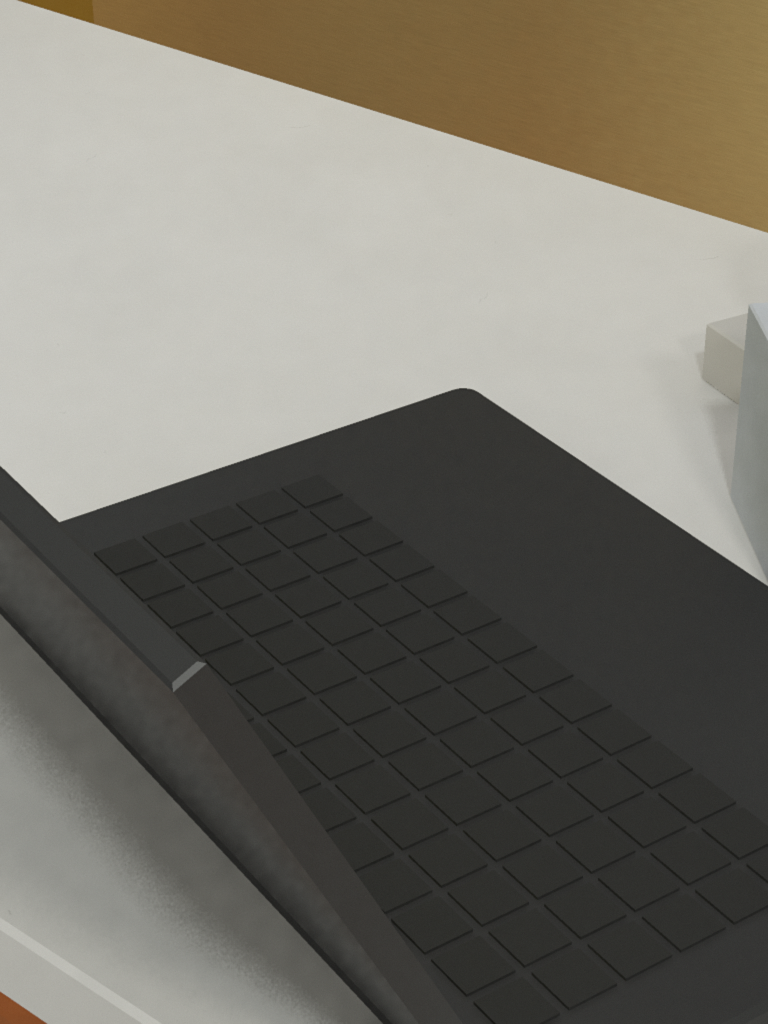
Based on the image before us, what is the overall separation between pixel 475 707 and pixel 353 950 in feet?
0.632

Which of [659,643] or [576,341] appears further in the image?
[576,341]

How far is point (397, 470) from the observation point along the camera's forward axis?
795mm

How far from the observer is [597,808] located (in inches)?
24.85

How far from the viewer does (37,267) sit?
970 mm

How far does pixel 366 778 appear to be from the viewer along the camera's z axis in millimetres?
642

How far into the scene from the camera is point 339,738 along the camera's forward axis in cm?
65.9

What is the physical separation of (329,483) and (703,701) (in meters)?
0.176

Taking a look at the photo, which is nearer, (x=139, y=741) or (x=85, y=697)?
(x=139, y=741)

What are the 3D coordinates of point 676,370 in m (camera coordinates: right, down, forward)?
(0.119, -0.058, 0.885)

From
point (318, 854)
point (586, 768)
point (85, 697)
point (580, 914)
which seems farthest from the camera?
point (85, 697)

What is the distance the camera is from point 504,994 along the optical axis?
1.859ft

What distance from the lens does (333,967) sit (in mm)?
589

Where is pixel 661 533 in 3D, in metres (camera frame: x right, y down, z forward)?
(0.097, 0.008, 0.758)

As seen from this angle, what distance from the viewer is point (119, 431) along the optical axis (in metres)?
0.844

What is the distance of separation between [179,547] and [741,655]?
0.642 feet

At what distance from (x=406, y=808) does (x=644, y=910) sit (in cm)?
7.8

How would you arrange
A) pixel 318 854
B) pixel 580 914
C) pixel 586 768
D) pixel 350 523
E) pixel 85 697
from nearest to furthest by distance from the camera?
pixel 318 854 → pixel 580 914 → pixel 586 768 → pixel 85 697 → pixel 350 523

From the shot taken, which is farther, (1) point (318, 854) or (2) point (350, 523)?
(2) point (350, 523)

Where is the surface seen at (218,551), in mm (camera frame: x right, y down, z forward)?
(-57, 14, 749)

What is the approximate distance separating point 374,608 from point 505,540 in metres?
0.062

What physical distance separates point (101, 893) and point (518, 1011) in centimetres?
13.1

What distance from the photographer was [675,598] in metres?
0.724
